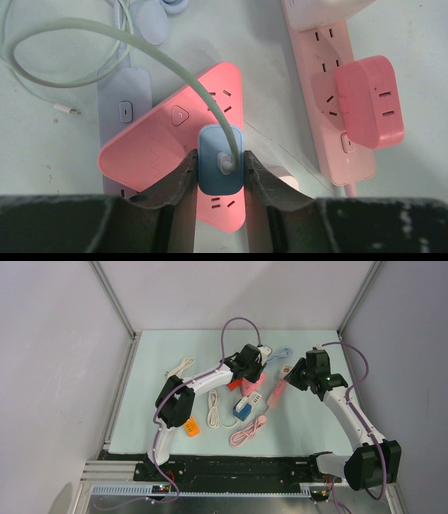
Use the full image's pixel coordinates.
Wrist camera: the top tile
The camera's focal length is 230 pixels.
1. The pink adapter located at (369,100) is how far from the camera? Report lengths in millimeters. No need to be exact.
149 millimeters
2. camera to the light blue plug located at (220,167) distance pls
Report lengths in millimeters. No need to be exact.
131 millimeters
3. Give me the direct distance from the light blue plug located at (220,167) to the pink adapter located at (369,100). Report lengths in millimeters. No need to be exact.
108 millimeters
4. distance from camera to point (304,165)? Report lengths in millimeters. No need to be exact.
234 millimeters
